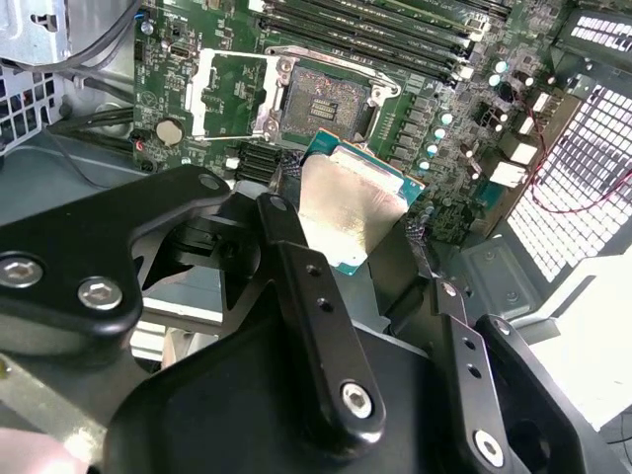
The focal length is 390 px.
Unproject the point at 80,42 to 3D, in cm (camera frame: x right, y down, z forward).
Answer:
(-17.6, -14.4, 29.1)

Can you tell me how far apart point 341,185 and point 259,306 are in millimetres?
64

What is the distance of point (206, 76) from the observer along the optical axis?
24.7cm

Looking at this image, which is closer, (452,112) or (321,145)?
(321,145)

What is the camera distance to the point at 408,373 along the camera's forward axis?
0.082 m

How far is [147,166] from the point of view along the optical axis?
0.331 m

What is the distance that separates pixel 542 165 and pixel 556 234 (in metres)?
0.058

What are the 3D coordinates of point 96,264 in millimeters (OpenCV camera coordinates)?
(-38, 5, 67)

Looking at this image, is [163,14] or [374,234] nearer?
[374,234]

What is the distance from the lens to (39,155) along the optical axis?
1.018 feet

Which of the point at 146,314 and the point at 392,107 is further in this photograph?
the point at 392,107

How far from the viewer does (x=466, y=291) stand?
0.292m

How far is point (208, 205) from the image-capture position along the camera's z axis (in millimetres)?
99

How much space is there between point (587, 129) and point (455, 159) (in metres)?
0.093

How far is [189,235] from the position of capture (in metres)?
0.101

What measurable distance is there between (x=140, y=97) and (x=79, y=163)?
0.248ft

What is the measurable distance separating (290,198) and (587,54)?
23.8cm

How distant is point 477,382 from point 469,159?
274 mm

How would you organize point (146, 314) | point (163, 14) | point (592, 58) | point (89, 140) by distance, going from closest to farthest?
1. point (146, 314)
2. point (592, 58)
3. point (163, 14)
4. point (89, 140)

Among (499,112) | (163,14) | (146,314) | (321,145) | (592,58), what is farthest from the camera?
(499,112)

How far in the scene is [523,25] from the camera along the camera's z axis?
26.4cm

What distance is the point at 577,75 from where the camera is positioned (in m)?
0.262

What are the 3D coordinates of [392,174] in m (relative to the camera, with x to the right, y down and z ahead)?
(0.029, -0.022, 0.144)
